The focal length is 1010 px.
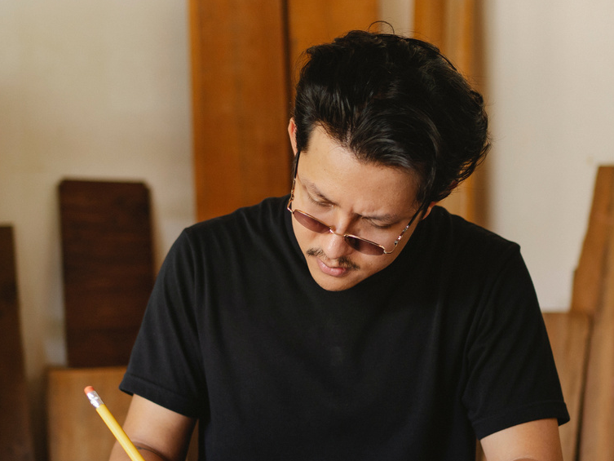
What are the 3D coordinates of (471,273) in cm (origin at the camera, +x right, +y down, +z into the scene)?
(30, 8, 182)

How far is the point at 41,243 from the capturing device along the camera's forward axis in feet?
11.5

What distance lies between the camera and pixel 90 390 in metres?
1.31

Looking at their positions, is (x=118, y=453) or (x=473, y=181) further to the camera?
(x=473, y=181)

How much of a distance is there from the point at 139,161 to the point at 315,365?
2.07 meters

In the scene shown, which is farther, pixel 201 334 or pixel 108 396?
pixel 108 396

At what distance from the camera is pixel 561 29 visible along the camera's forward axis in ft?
12.1

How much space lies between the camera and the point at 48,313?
11.5 feet

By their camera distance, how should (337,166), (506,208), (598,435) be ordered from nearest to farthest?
(337,166) < (598,435) < (506,208)

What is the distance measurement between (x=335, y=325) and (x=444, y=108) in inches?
18.1

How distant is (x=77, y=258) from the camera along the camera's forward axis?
3490 mm

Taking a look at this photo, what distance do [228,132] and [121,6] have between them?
1.91 feet

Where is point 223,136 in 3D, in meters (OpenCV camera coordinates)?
(-0.29, -0.33, 3.60)

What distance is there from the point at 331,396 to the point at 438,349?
206mm

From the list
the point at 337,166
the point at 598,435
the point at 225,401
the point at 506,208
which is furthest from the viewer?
the point at 506,208

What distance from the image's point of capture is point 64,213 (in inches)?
137

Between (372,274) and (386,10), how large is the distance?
98.5 inches

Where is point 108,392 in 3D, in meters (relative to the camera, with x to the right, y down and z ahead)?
(-0.66, 0.54, 3.37)

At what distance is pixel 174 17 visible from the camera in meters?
3.72

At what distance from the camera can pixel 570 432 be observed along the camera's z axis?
132 inches

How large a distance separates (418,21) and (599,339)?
4.58 ft

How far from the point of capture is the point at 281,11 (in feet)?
12.1
